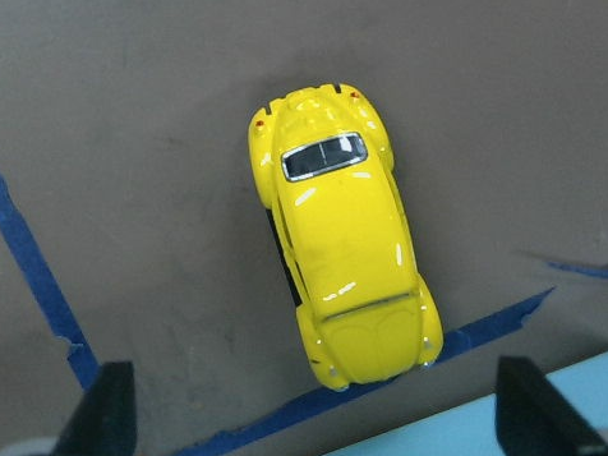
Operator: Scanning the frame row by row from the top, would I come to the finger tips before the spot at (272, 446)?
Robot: Yes.
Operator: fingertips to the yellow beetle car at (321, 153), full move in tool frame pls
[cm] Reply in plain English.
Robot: The TCP reaches the yellow beetle car after a tool-frame translation of 0.4 cm right, 5.8 cm up and 2.9 cm forward.
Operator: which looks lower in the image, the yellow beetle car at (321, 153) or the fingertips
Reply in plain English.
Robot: The fingertips are lower in the image.
